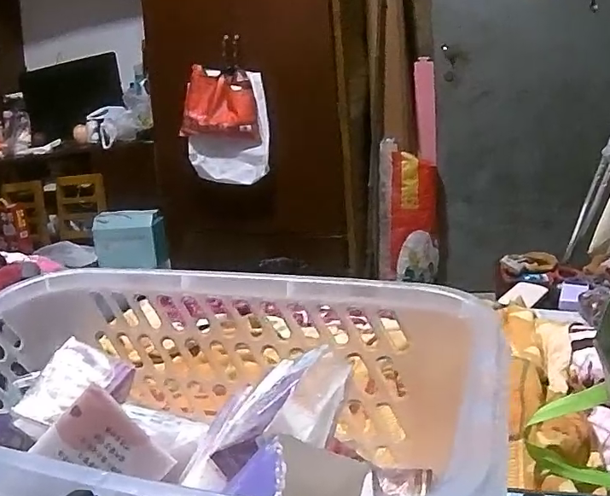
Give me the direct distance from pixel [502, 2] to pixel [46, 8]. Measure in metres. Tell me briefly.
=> About 2.27 meters, straight-line.
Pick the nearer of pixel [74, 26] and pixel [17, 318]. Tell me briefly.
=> Closer: pixel [17, 318]
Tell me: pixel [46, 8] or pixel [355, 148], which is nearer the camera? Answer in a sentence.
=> That's pixel [355, 148].
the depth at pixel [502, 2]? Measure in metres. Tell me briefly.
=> Close to 2.31 meters.
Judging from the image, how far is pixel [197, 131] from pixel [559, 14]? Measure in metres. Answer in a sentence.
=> The distance is about 1.49 meters.
